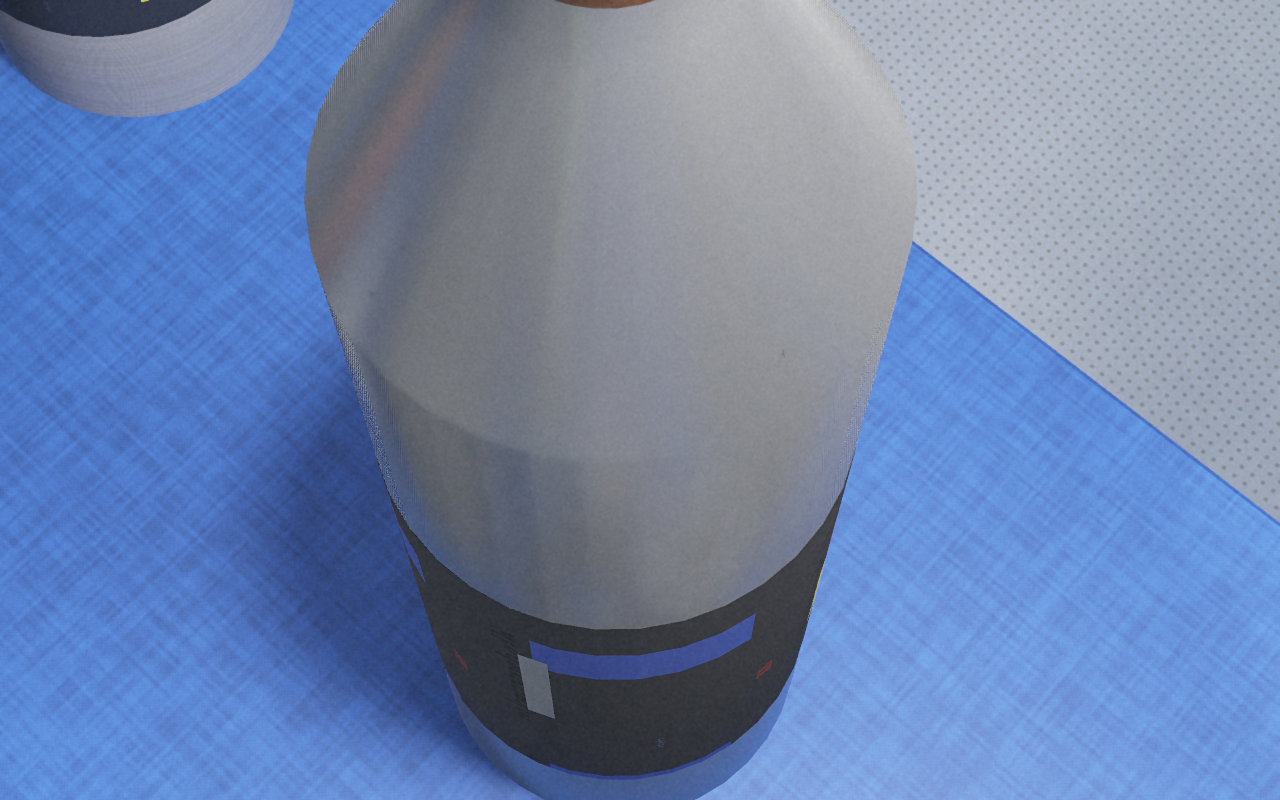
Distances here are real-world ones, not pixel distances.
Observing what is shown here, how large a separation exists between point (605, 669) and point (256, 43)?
26.8cm

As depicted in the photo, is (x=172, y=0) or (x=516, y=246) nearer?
(x=516, y=246)

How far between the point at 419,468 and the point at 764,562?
6.4 centimetres

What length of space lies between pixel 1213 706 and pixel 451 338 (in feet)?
0.975

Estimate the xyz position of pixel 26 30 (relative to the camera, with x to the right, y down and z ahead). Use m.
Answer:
(-0.164, -0.099, 0.524)

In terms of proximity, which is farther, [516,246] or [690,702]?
[690,702]

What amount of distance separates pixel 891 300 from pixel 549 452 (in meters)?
0.053

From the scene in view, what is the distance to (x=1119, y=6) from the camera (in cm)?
153.7

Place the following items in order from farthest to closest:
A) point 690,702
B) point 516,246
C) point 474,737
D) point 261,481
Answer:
1. point 261,481
2. point 474,737
3. point 690,702
4. point 516,246

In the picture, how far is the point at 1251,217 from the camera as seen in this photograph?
1.462 metres

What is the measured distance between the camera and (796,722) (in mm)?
486

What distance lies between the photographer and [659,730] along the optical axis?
15.85 inches

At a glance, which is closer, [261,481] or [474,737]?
[474,737]

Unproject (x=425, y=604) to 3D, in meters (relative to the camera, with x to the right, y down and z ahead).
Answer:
(-0.044, 0.042, 0.400)

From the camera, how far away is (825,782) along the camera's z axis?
480mm

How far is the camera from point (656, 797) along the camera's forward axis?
46.2 centimetres

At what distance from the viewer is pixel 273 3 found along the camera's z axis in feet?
1.816

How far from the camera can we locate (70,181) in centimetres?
54.7

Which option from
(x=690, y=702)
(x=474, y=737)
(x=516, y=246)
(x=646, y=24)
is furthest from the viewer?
(x=474, y=737)

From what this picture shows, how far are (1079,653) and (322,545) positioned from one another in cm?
19.5

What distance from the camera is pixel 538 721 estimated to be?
0.405 meters

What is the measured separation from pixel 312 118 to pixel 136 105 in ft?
0.160

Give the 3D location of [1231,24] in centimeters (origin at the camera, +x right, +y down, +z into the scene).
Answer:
(46.2, -29.3, 153.1)
